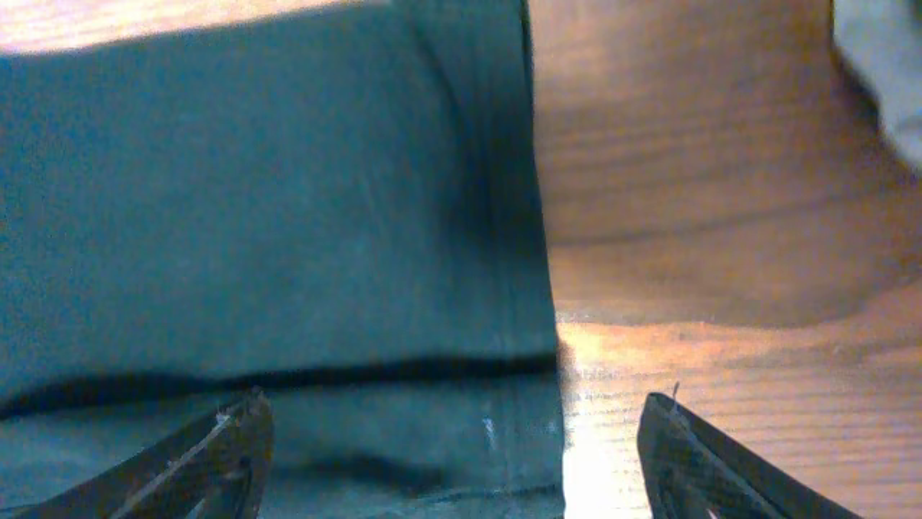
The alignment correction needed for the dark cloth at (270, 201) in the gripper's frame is 0.076 metres to the left and 0.014 metres up.
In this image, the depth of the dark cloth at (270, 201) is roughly 0.188 metres.
